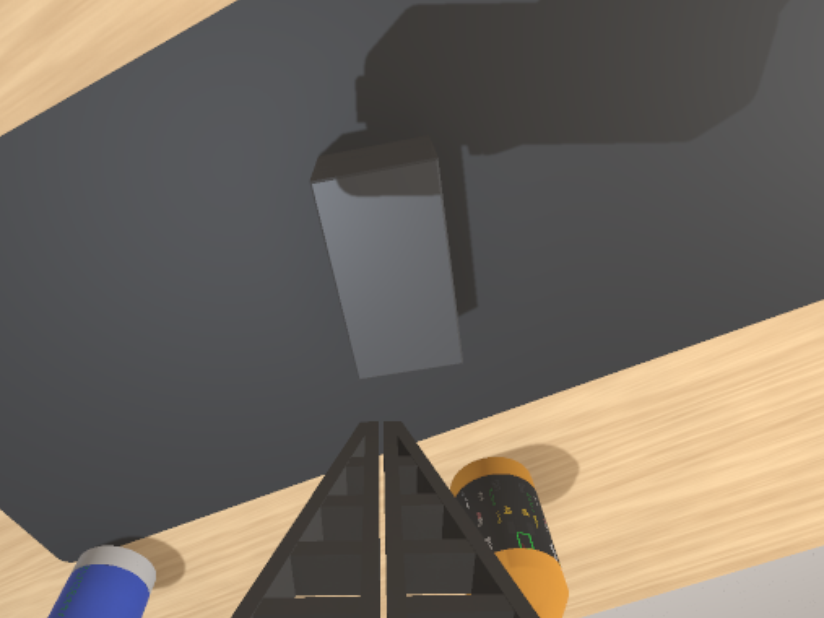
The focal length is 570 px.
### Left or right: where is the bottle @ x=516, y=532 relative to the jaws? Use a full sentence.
In this image, the bottle @ x=516, y=532 sits on the gripper's right.

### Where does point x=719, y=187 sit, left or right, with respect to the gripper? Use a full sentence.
Relative to my fingers, point x=719, y=187 is on my right.

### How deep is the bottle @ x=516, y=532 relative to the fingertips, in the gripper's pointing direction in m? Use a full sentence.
The approach depth from the fingertips to the bottle @ x=516, y=532 is about 0.10 meters.

